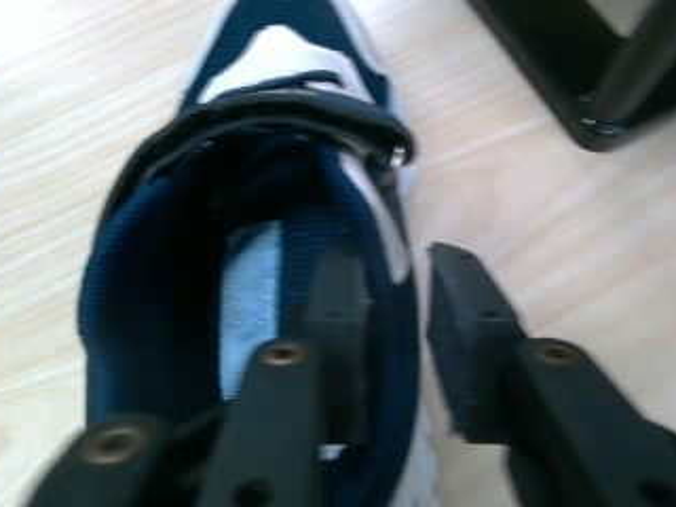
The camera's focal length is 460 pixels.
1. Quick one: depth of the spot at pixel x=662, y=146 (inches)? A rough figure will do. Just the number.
7
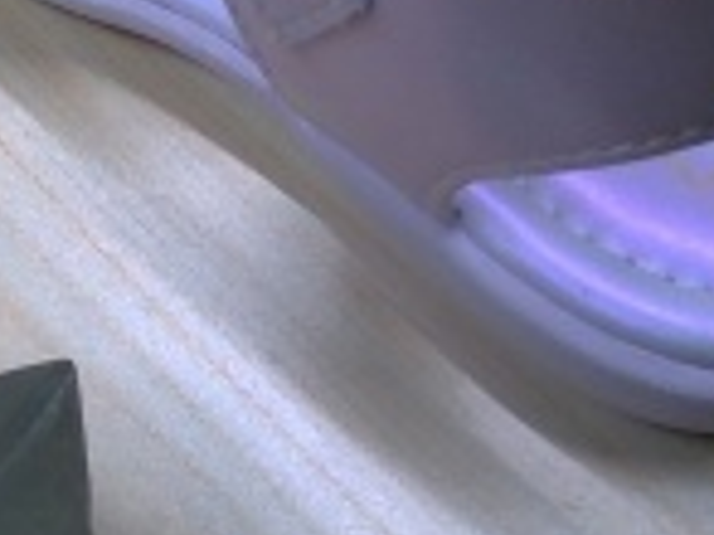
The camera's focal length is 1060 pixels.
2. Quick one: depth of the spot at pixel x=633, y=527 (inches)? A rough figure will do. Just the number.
4
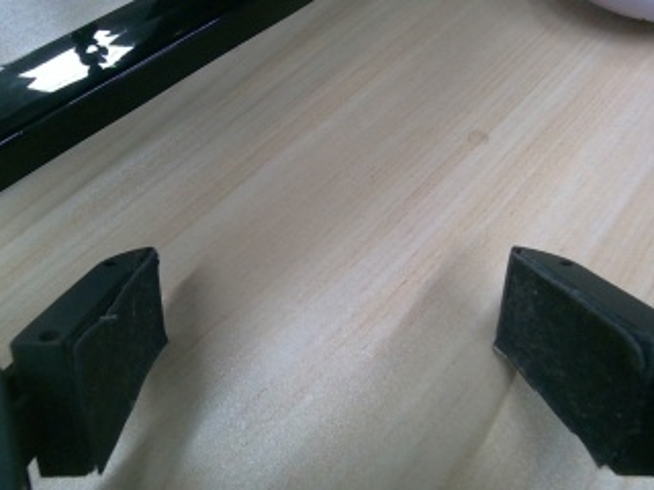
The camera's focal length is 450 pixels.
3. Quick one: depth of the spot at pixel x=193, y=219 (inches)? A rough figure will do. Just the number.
5
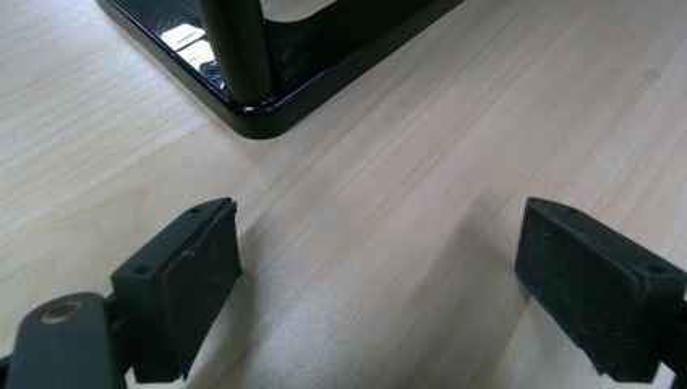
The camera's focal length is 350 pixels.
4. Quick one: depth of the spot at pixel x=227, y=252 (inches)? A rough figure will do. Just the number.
3
